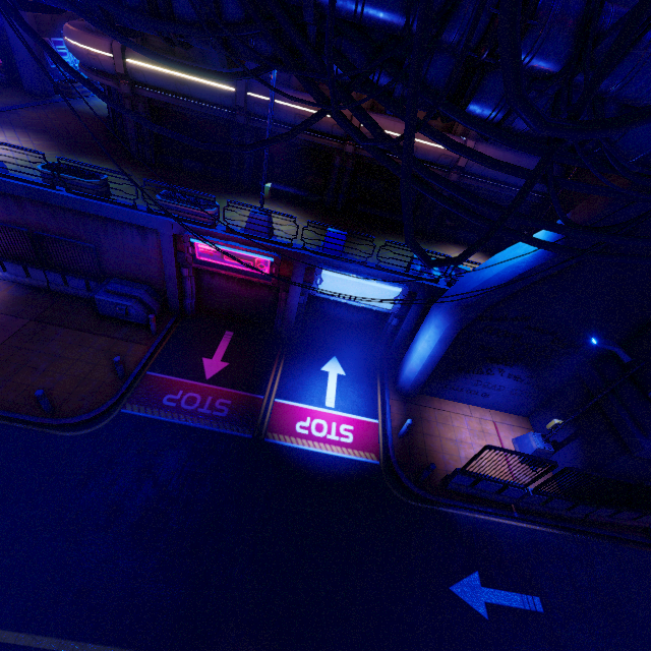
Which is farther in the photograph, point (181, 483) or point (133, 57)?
point (133, 57)

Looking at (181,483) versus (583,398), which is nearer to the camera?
(181,483)

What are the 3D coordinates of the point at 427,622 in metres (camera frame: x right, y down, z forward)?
(2.81, 8.15, 8.95)

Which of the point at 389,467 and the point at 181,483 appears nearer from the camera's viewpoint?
the point at 181,483

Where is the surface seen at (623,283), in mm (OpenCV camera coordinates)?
(9533, -1353, 10430)

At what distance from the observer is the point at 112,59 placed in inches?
531

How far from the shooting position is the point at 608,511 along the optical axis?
11508 mm

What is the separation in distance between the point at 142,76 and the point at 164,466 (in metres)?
15.7

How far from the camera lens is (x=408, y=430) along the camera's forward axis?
1322 cm

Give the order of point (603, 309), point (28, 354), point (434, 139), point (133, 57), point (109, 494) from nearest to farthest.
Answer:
point (434, 139) < point (109, 494) < point (603, 309) < point (28, 354) < point (133, 57)

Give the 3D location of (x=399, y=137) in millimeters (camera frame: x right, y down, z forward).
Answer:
(472, -1202, 2084)

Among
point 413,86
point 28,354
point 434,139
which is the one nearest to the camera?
point 413,86

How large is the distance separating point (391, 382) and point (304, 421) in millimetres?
4576

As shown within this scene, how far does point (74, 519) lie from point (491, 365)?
48.6ft

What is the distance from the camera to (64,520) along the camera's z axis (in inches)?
349

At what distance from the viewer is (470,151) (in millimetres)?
5883

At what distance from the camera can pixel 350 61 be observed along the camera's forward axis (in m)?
5.30

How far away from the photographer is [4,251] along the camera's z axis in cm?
1427

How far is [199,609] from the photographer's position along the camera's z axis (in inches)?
320

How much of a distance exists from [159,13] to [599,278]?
13.0m

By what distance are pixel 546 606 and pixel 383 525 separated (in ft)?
17.2

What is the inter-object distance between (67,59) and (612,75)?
31.4 m

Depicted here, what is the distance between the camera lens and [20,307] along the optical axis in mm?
13562
